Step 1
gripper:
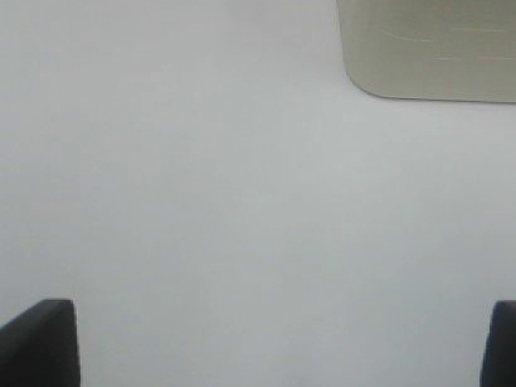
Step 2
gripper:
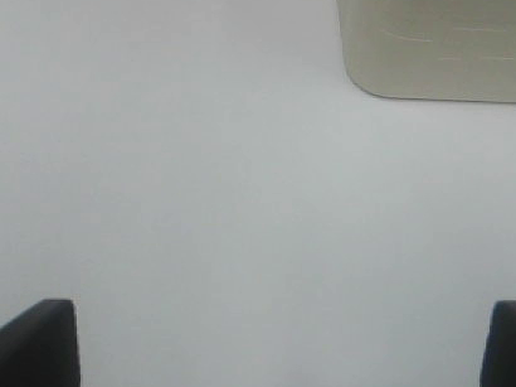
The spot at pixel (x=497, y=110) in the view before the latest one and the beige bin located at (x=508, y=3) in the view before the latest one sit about 0.11 m from each other.
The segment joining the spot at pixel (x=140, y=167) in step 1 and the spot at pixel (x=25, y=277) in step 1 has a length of 0.10 m.
